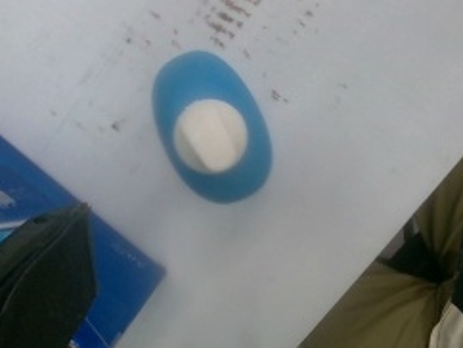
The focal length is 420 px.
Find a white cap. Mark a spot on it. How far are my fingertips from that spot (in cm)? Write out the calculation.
Where the fingertips would meet: at (267, 221), depth ~ 11.4 cm
White cap: at (209, 125), depth ~ 17.7 cm
Ahead = object depth - fingertip depth = 17.7 - 11.4 = 6.3 cm
Right of the fingertips ~ -1.9 cm
Down from the fingertips ~ -3.7 cm
Straight-line distance = sqrt(ahead**2 + right**2 + down**2) = sqrt(6.3**2 + (-1.9)**2 + (-3.7)**2) = 7.5 cm
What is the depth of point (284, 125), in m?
0.369
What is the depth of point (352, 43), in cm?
35.9
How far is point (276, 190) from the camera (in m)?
0.376
